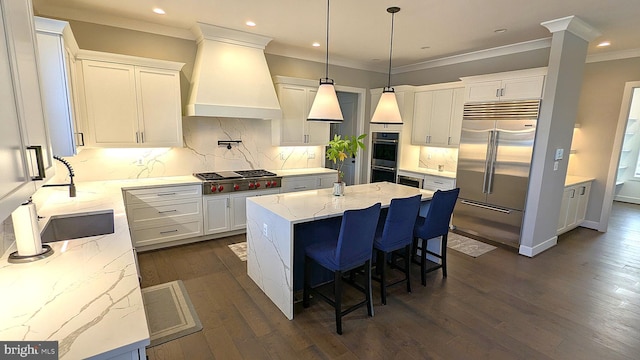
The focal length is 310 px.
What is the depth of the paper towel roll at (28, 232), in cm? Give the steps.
Endpoints: (22, 204), (30, 256)
True size ~ 28.0 cm
Size in pixels = sqrt((30 - 22)**2 + (256 - 204)**2) = 53 px
Depth = focal length * true size / size in pixels = 310 * 28.0 / 53 = 163.8 cm
